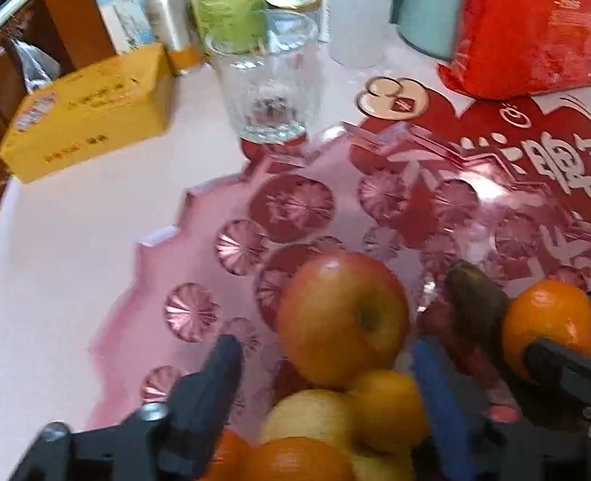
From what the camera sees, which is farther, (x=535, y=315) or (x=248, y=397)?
(x=248, y=397)

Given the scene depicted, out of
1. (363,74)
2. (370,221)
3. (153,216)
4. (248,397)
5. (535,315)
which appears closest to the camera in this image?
(535,315)

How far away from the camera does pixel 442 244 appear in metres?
0.198

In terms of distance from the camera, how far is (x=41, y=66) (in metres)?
1.093

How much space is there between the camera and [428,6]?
0.297 meters

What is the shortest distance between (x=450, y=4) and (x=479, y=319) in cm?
30.8

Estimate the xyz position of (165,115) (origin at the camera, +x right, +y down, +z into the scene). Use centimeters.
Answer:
(-12.1, -11.5, 30.2)

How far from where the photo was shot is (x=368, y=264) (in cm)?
15.8

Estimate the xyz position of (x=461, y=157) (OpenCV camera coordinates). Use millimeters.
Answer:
(93, -47, 183)

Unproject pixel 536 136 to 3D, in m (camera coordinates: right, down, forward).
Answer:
(0.229, -0.103, 0.278)

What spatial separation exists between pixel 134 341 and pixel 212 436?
0.085 m

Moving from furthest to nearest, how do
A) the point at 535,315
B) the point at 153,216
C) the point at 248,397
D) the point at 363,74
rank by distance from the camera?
the point at 363,74
the point at 153,216
the point at 248,397
the point at 535,315

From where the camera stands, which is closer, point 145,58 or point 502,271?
point 502,271

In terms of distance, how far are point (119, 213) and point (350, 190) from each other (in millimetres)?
183

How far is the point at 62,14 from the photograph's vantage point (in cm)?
29.9

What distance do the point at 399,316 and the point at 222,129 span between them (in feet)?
0.734

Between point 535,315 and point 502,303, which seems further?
point 502,303

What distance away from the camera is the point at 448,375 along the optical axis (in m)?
0.087

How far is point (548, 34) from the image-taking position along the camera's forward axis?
0.234 m

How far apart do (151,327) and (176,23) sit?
29.9 cm

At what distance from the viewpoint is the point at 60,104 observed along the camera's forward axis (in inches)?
10.89

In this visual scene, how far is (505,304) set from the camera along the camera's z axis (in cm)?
14.9

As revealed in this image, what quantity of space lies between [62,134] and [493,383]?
1.227 ft
